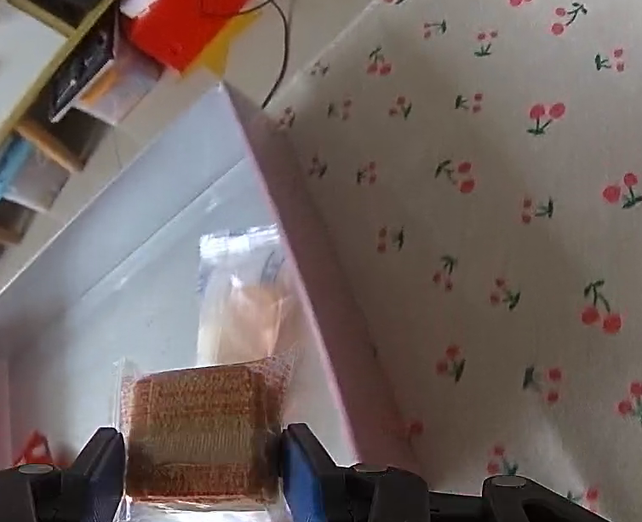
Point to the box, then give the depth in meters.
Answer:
(331, 382), 0.187 meters

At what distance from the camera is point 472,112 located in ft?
0.808

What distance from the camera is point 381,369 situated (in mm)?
228

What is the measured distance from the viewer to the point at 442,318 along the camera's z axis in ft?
0.730

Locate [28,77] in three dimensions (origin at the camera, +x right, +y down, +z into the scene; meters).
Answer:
(-0.465, -0.306, 0.928)

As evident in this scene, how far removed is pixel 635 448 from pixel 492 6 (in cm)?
18.7

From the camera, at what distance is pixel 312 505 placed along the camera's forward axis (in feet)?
0.314

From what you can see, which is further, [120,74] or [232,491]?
[120,74]

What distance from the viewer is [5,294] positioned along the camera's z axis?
0.338 meters

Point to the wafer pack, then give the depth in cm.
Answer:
[246,289], 25.3 cm

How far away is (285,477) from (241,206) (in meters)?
0.200

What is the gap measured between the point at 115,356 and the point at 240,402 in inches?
8.52

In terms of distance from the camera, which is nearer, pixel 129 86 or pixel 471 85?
pixel 471 85

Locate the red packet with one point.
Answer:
(37, 450)

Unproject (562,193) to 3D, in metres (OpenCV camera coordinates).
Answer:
(0.085, -0.024, 0.210)

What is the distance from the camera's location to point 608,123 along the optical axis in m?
0.207

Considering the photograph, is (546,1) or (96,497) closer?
(96,497)

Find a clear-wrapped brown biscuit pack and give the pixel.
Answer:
(199,425)

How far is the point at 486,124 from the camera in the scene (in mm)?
240

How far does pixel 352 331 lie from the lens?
0.224 m

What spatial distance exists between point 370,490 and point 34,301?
31.2 cm
